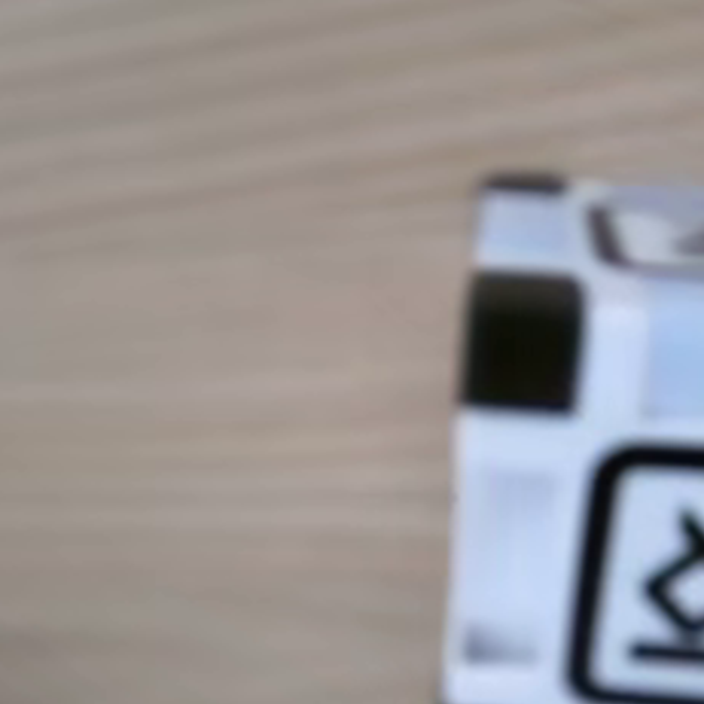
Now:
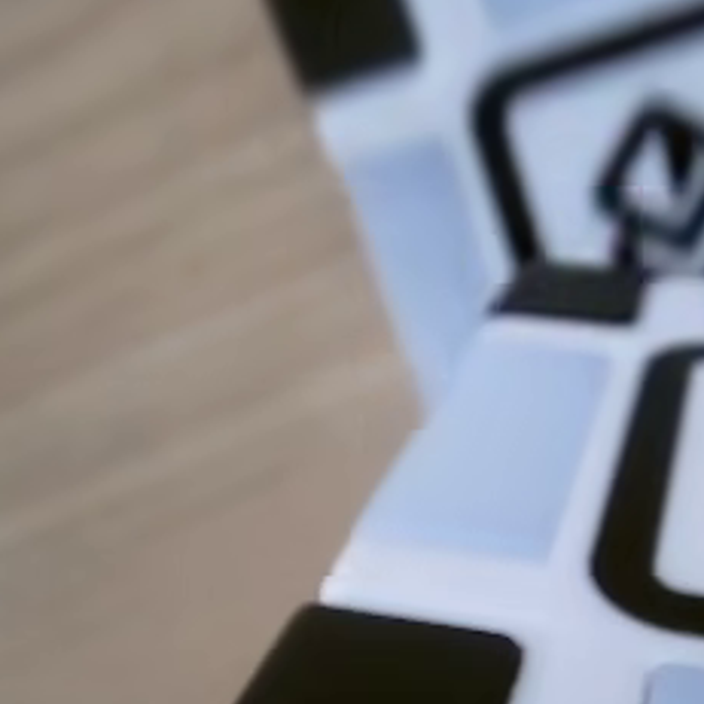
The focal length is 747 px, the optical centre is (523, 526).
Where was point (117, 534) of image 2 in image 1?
out of view
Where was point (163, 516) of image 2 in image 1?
out of view
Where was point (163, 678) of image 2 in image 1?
out of view
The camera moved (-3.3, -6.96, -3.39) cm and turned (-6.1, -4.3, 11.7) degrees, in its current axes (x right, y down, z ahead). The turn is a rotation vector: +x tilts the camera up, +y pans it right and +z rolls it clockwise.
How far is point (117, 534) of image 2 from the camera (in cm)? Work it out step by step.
Match in image 1: out of view, so can't triangulate
Depth by eye ≈ 12.7 cm
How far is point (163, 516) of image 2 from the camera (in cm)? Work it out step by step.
Match in image 1: out of view, so can't triangulate
Depth by eye ≈ 12.8 cm
